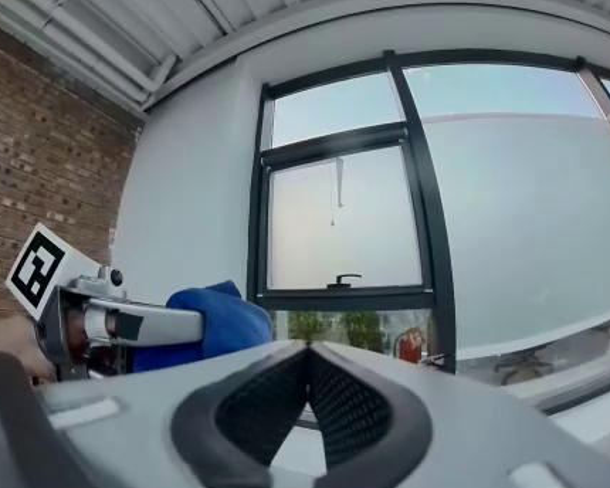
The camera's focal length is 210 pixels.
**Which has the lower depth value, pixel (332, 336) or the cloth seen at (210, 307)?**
the cloth seen at (210, 307)

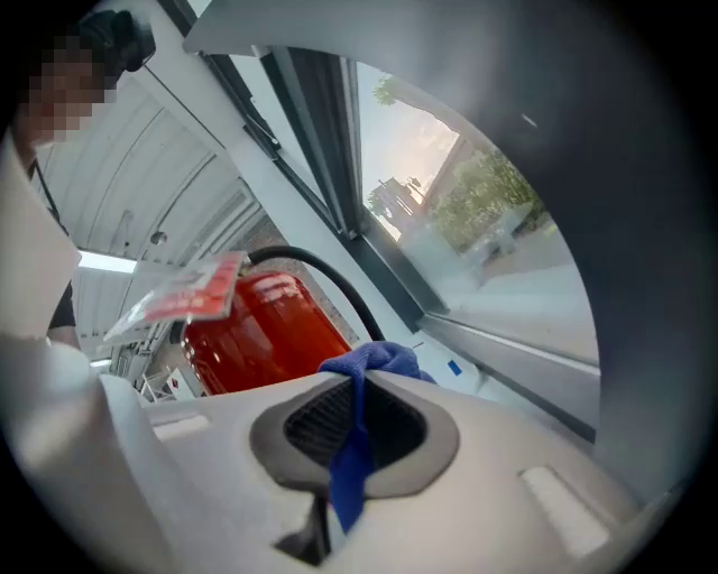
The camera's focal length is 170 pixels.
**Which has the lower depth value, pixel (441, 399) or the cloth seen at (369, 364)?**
pixel (441, 399)

